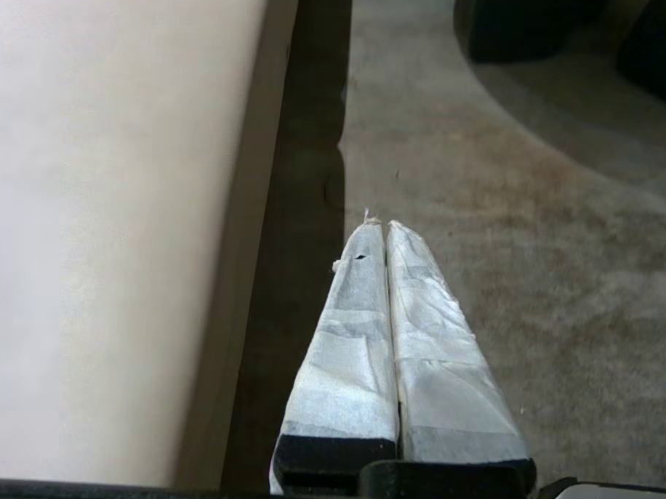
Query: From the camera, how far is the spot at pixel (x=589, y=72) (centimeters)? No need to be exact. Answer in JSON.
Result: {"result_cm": 116}
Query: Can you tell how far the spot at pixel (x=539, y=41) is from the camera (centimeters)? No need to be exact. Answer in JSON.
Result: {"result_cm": 111}
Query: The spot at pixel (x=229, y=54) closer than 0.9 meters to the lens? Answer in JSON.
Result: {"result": true}
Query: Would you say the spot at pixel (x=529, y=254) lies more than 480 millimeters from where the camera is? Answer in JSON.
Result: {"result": true}
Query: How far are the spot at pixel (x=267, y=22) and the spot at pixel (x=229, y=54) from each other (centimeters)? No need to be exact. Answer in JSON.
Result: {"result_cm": 11}
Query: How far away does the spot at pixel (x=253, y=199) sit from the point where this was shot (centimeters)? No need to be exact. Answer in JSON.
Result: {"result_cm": 53}
